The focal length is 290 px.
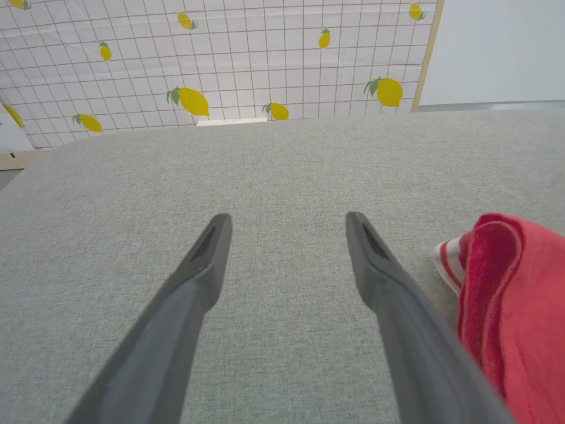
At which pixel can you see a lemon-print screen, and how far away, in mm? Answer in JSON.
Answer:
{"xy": [231, 58], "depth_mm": 759}

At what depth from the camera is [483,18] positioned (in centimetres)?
87.5

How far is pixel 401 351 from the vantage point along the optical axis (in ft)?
0.211

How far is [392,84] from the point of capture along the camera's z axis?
834 millimetres

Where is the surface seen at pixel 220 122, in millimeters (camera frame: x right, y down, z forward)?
(-193, -278, 874)

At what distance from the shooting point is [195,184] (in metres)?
0.272

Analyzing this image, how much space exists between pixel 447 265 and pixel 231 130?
0.961ft

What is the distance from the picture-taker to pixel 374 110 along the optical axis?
0.881m

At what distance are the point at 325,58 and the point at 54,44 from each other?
72.5cm

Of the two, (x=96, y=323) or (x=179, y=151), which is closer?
(x=96, y=323)

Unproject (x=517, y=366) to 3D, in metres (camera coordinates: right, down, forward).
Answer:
(0.111, 0.073, 0.134)

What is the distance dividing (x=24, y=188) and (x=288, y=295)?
0.326 m

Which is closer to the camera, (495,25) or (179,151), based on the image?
(179,151)

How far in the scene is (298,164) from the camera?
287mm

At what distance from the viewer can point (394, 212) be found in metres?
0.229

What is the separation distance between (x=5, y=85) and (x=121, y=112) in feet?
1.062

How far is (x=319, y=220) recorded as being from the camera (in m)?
0.226

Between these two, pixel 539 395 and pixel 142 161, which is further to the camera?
pixel 142 161
